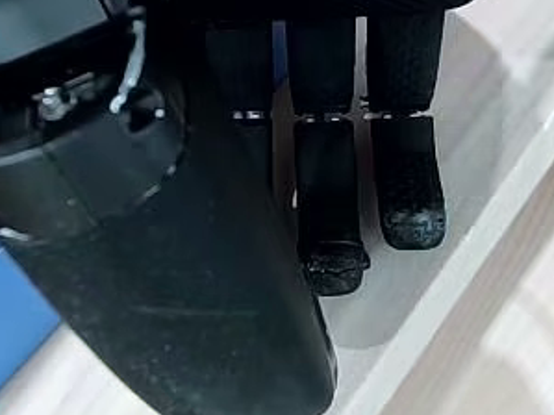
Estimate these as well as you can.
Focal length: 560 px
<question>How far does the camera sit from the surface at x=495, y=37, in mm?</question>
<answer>144</answer>
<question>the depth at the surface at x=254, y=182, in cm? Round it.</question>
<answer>7</answer>
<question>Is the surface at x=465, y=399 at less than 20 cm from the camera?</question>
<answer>Nope</answer>
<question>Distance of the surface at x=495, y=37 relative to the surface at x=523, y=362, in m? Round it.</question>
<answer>0.33</answer>
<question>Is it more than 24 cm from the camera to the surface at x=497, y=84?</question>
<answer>Nope</answer>
